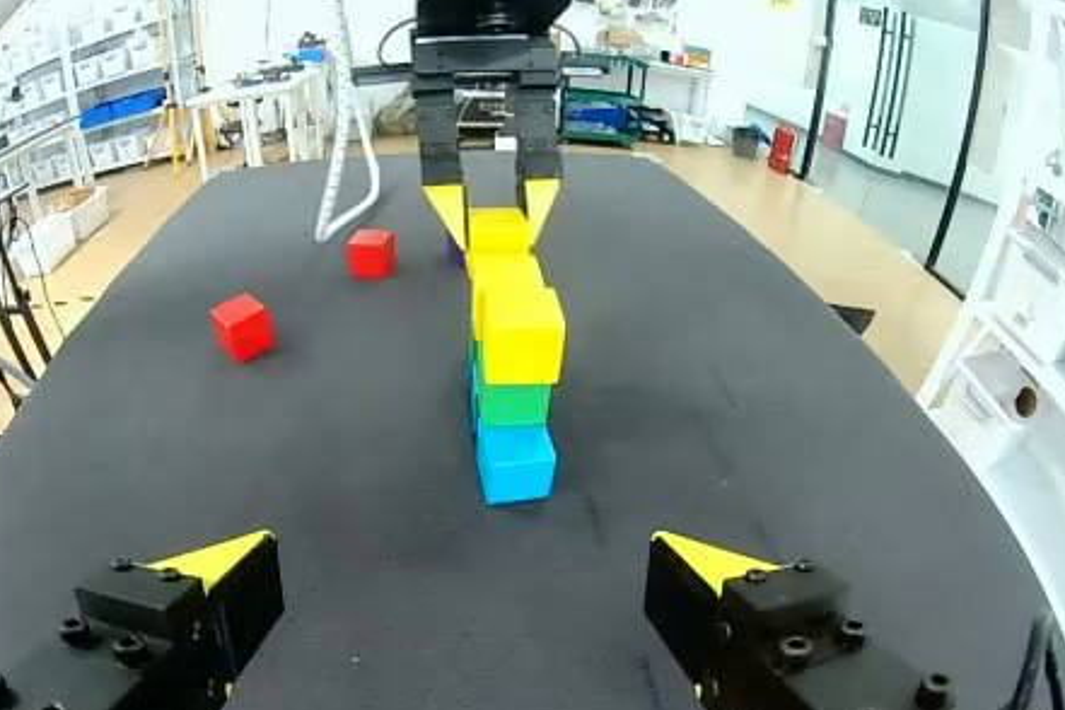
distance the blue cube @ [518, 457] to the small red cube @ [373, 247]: 9 inches
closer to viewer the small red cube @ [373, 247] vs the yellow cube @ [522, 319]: The yellow cube
